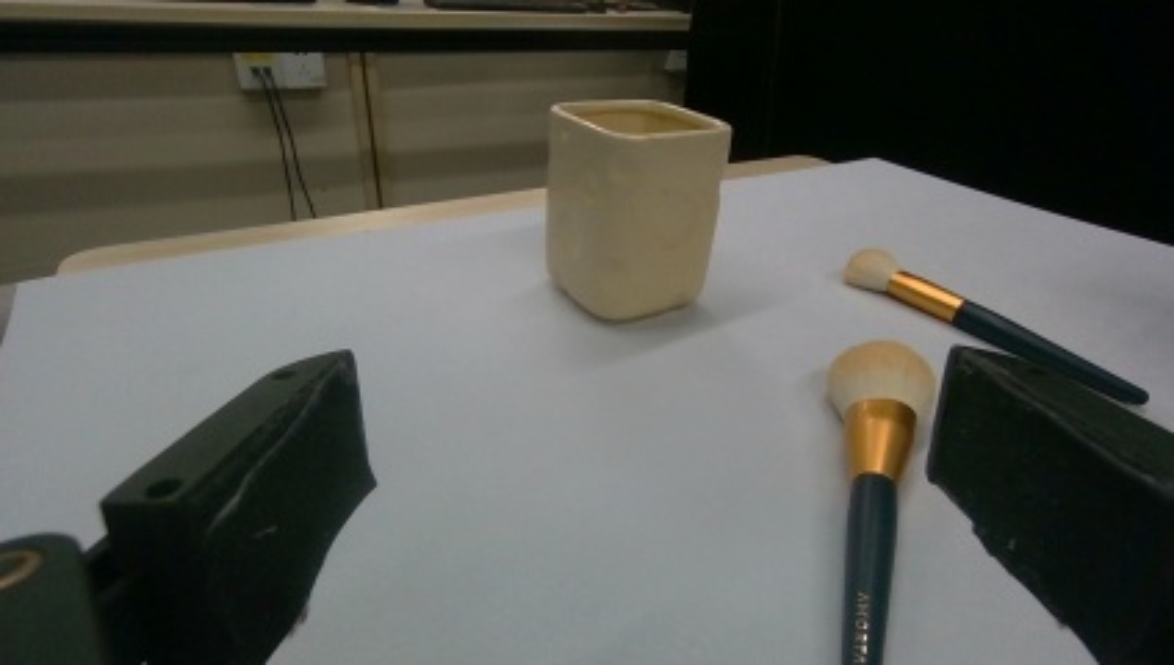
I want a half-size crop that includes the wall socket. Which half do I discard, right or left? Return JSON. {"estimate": "right"}
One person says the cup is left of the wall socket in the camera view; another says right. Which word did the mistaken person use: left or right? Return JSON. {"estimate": "left"}
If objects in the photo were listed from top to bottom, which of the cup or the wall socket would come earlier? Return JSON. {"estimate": "the wall socket"}
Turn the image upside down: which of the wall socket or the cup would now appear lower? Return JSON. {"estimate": "the wall socket"}
